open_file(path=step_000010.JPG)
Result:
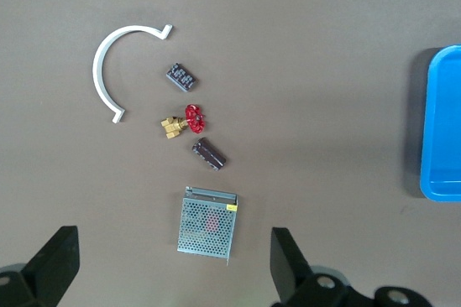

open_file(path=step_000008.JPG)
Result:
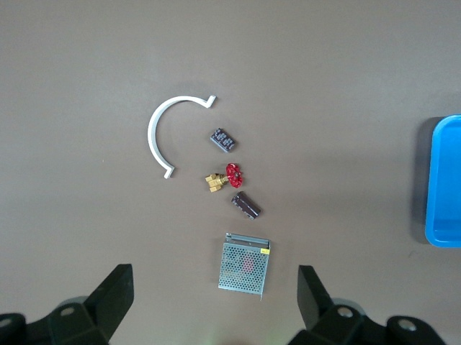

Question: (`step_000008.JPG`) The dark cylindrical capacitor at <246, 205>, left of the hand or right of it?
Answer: My answer: right.

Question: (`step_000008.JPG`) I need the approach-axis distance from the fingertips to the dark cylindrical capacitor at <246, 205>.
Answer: About 42.4 cm.

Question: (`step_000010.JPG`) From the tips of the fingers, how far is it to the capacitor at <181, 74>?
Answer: The gap is 42.2 cm.

